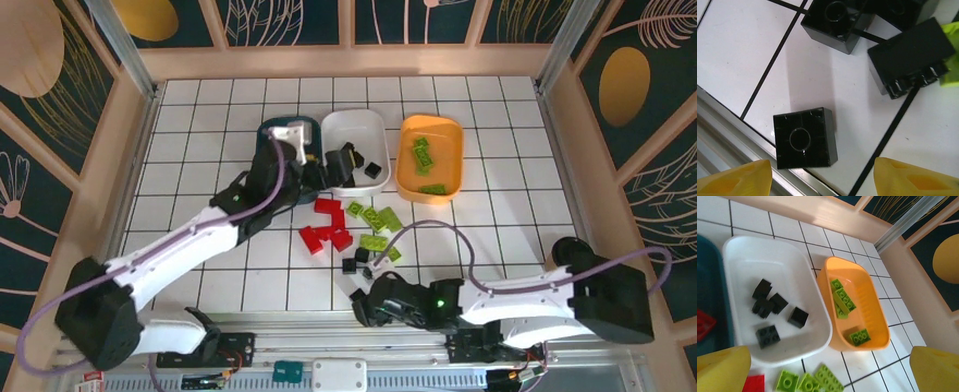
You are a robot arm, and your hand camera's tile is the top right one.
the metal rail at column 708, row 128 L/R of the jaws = Left.
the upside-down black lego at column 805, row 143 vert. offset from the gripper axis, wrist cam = Up: 0.009 metres.
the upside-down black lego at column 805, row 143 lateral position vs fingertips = Left: 0.009 metres.
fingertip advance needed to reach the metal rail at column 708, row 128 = 0.056 metres.
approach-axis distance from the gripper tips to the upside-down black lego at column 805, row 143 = 0.010 metres.
